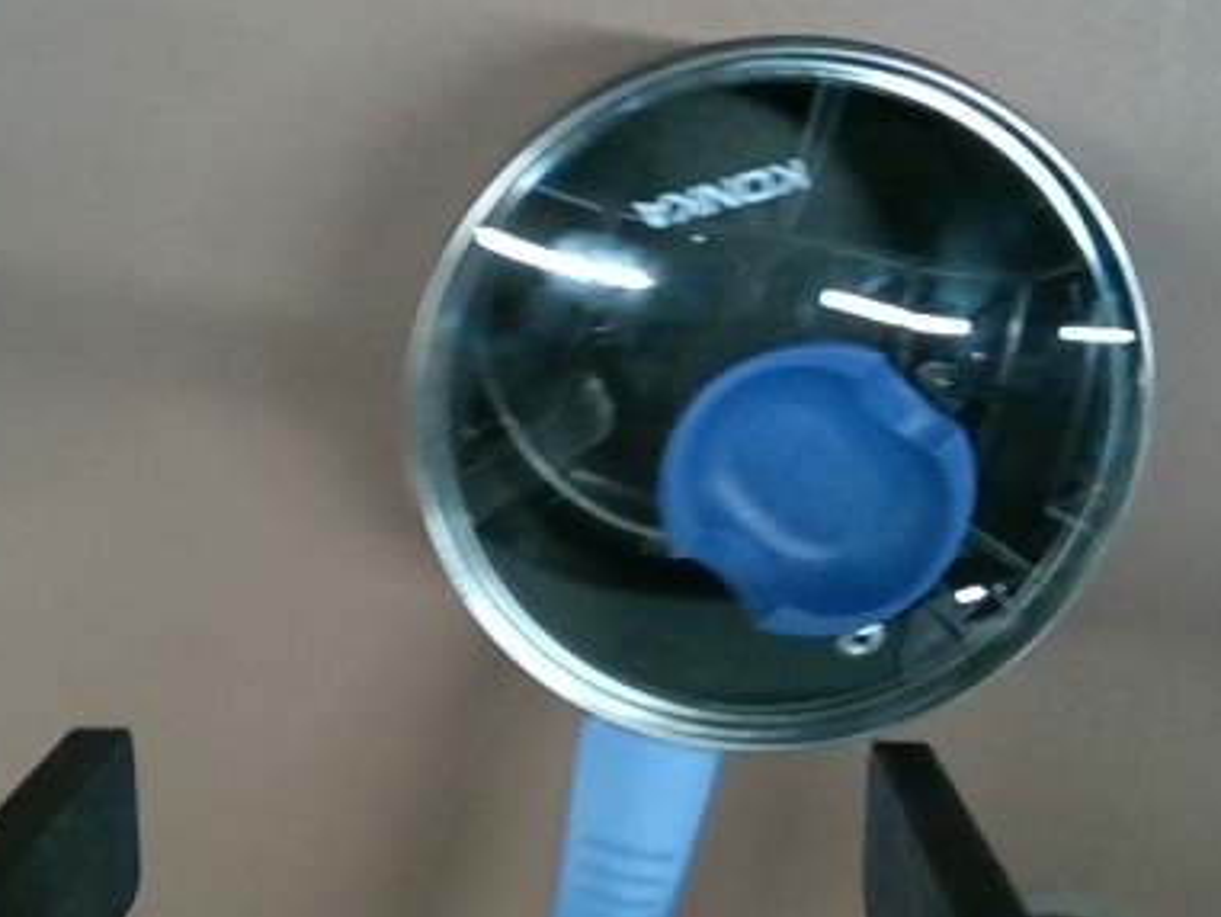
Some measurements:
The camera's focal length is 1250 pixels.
Q: I want to know how far the blue knob at pixel (815, 485) is from the camera.
A: 13 cm
B: 24 cm
C: 81 cm
D: 44 cm
A: B
Q: check: width of the blue knob at pixel (815, 485) < 14 cm?
A: No
B: Yes
A: B
